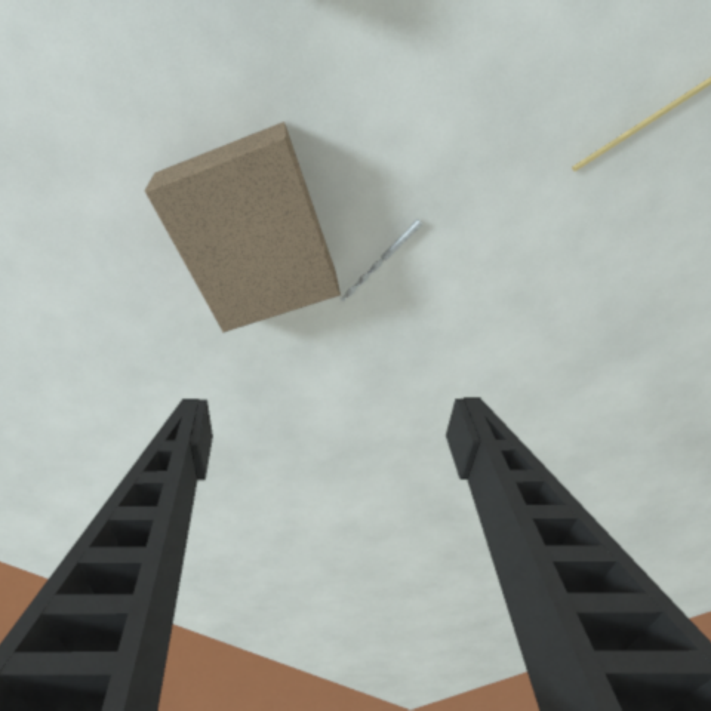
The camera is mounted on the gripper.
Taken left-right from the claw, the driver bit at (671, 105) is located one hundred sixty-two millimetres right.
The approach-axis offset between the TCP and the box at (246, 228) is one hundred fifteen millimetres.
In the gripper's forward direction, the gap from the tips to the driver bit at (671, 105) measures one hundred forty-five millimetres.
